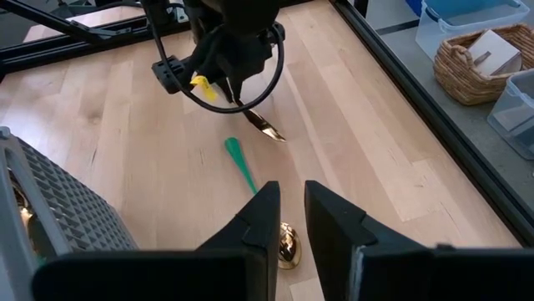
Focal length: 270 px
### Should the gripper head right in the camera's view if it wants to get sideways closer to the yellow tag near (198,80)?
no

### Scanning the image from left to right, would you reach the teal handle near (232,145) after or before the gripper?
before

